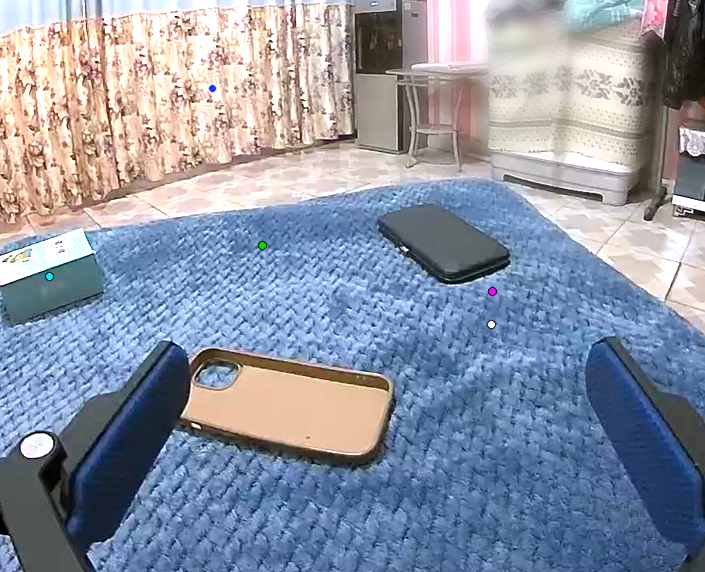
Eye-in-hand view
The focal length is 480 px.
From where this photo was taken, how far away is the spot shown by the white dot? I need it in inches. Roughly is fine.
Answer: I'd say 15 in.
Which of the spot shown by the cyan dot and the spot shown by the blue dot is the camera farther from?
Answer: The spot shown by the blue dot is farther.
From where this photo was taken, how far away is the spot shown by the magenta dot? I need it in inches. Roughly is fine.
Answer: It's about 17 in away.
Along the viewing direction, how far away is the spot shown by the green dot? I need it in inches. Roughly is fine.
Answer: The camera is 21 in from the spot shown by the green dot.
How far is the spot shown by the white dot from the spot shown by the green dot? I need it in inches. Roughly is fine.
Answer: roughly 11 in
